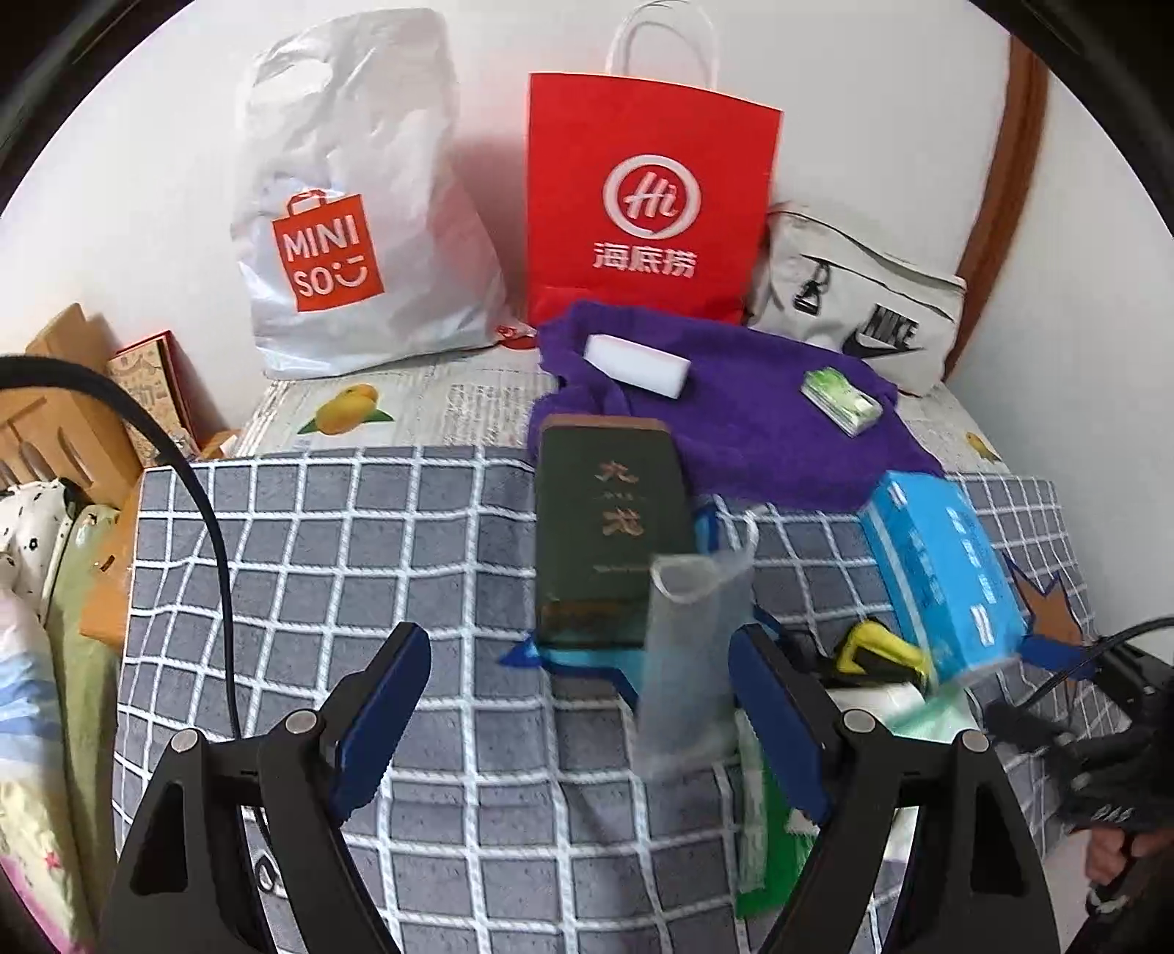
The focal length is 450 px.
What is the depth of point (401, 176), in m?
0.240
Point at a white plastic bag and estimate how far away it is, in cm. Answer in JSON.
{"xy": [365, 253], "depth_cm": 27.4}
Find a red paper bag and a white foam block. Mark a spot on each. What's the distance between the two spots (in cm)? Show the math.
Red paper bag: pixel (646, 180), depth ≈ 31.9 cm
White foam block: pixel (629, 362), depth ≈ 34.5 cm
Gap in the image plane ≈ 17.6 cm
Depth gap = 34.5 - 31.9 = 2.6 cm
Straight-line distance = √(gap in the image plane² + depth gap²) = √(17.6² + 2.6²) = 17.8 cm
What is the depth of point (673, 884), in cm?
15.5
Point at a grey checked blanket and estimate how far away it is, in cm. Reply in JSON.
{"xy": [511, 829], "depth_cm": 16.6}
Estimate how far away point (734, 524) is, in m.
0.296
